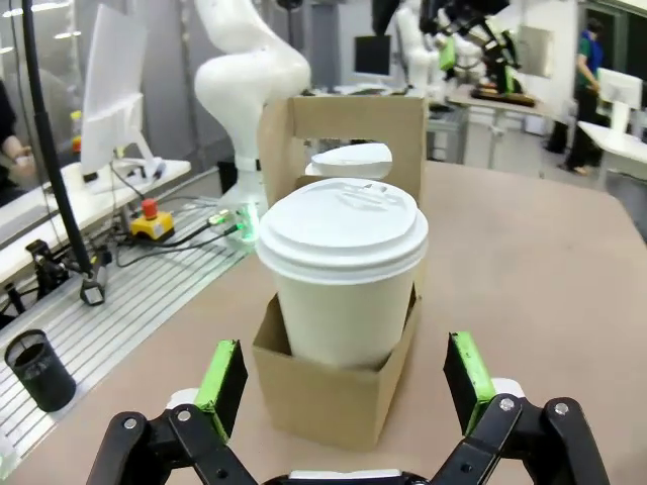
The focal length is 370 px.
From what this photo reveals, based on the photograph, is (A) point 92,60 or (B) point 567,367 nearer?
(B) point 567,367

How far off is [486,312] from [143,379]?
0.352 m

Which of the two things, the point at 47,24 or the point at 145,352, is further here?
the point at 47,24

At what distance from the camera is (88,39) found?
2.191 meters

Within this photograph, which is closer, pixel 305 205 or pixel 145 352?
pixel 305 205

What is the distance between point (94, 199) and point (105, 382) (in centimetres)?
71.5

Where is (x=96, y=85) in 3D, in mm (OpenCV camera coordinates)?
(-472, -343, 612)

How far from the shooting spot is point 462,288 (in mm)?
402

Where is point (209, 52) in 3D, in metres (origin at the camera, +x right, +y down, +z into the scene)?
(-1.199, -2.098, 3.393)

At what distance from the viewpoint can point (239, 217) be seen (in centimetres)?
78.0

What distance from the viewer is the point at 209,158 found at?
3786 mm

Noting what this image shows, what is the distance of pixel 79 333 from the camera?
55.6 cm

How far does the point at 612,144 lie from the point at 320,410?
5.164 feet

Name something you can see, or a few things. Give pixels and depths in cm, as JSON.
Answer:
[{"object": "carrier", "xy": [324, 399], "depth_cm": 21.8}, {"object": "red stop button", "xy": [150, 208], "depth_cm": 80.1}]

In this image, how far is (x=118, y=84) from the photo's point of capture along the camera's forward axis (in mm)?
792

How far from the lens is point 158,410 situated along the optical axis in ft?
0.896

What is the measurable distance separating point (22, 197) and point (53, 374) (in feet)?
2.906

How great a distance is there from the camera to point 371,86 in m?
2.838
